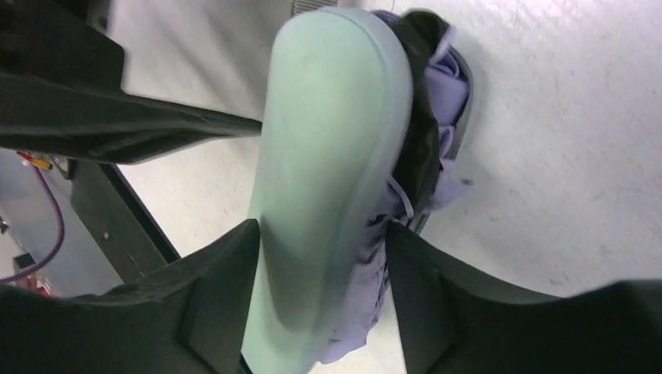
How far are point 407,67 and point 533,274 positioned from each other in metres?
0.115

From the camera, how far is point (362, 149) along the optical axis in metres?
0.104

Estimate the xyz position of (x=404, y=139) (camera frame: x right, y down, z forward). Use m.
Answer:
(0.026, -0.016, 0.116)

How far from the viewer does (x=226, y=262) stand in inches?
3.85

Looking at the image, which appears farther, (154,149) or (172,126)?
(154,149)

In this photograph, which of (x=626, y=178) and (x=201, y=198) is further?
(x=201, y=198)

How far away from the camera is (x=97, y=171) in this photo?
0.386 meters

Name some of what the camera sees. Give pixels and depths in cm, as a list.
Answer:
- umbrella [441, 93]: 12.2 cm
- pale green case [328, 156]: 10.8 cm

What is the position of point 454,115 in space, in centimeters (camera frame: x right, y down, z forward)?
(4.9, -2.8, 13.2)

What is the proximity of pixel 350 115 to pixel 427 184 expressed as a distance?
0.133 feet

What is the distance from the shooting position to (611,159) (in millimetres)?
123

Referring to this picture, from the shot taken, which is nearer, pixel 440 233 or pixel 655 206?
pixel 655 206

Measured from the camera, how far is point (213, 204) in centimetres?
27.6

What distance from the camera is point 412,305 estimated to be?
10.0 cm

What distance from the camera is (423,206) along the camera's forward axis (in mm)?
130

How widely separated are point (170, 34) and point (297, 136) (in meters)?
0.185

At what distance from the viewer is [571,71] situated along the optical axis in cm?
12.1
